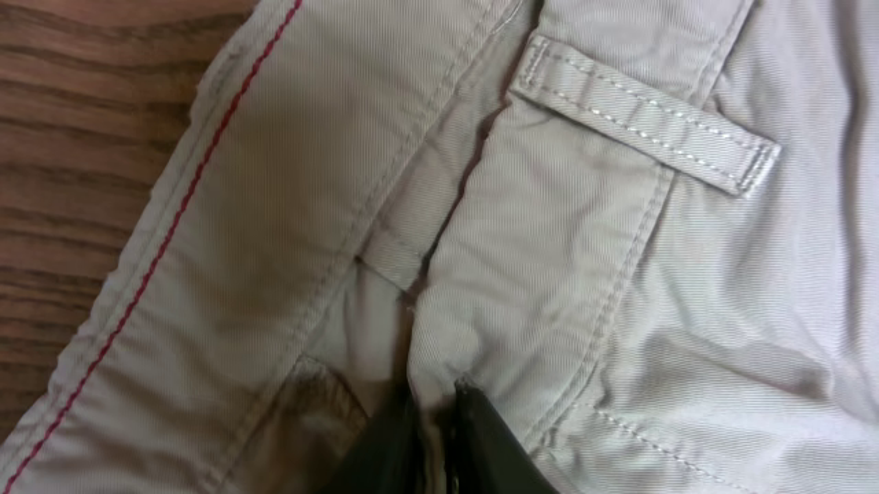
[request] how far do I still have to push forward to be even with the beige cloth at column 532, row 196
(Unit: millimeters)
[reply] Roughly 18 millimeters
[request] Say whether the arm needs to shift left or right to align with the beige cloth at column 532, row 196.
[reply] Right
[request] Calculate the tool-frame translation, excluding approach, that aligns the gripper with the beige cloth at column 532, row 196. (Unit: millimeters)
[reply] Right 20 millimeters / up 41 millimeters
